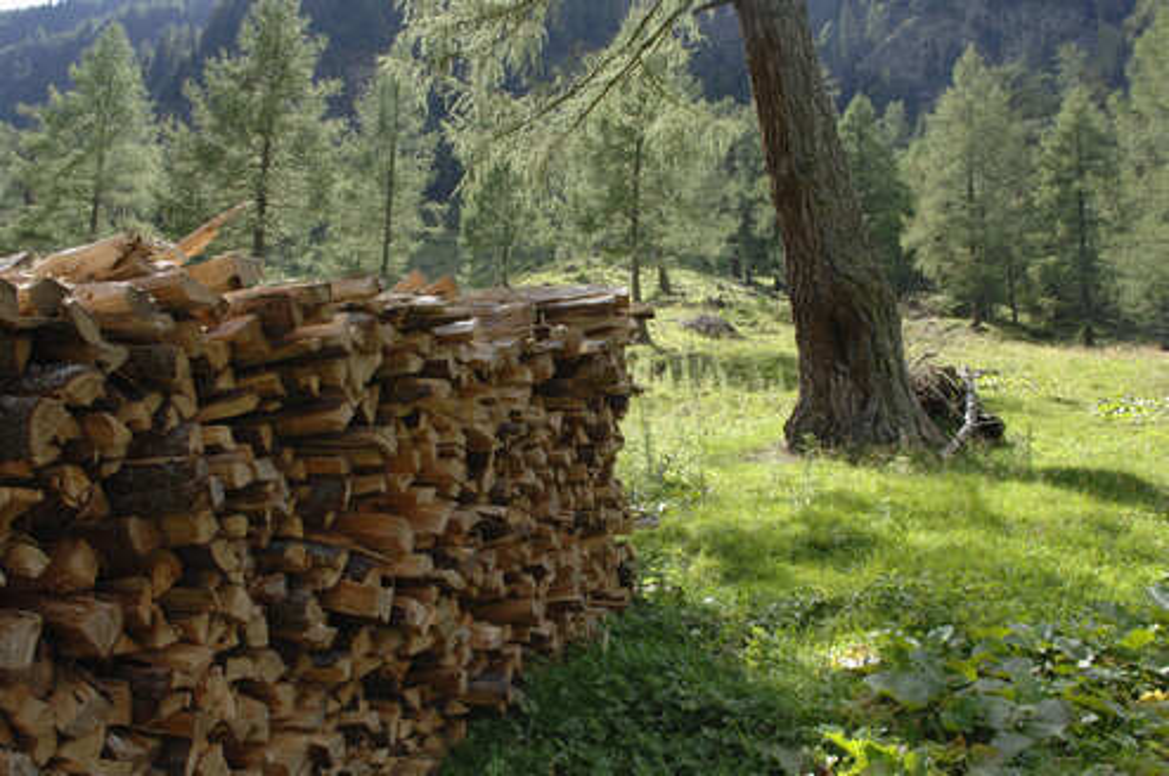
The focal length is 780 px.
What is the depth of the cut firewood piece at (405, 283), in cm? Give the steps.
Opposite edges: (393, 293), (422, 270)
Actual size ≈ 15.3 cm
Apparent size = sqrt((422 - 393)^2 + (293 - 270)^2) = 37 px
Depth = focal length * actual size / apparent size = 780 * 15.3 / 37 = 322.5 cm
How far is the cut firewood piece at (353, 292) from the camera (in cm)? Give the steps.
Opposite edges: (330, 292), (382, 287)
Actual size ≈ 16.5 cm
Apparent size = sqrt((382 - 330)^2 + (292 - 287)^2) = 52 px
Depth = focal length * actual size / apparent size = 780 * 16.5 / 52 = 247.5 cm
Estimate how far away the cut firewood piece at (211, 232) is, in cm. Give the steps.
Opposite edges: (179, 253), (253, 201)
Actual size ≈ 32.6 cm
Apparent size = sqrt((253 - 179)^2 + (253 - 201)^2) = 90 px
Depth = focal length * actual size / apparent size = 780 * 32.6 / 90 = 282.5 cm
